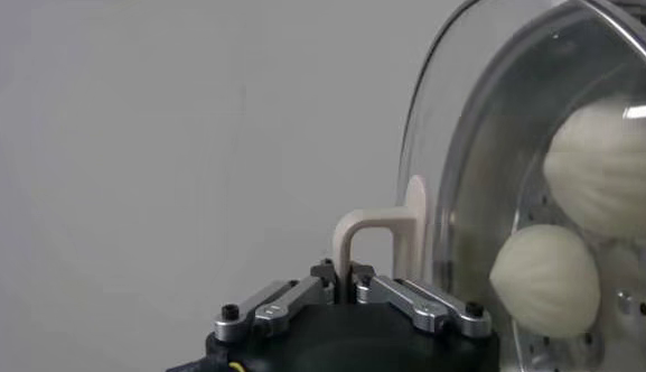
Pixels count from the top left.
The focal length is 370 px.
The estimated depth of the spot at (33, 338) from the camera is 0.565 meters.
The distance between the lens and the spot at (37, 206) is 0.547 meters.
The spot at (127, 76) and the spot at (33, 338) are 0.430 meters apart.
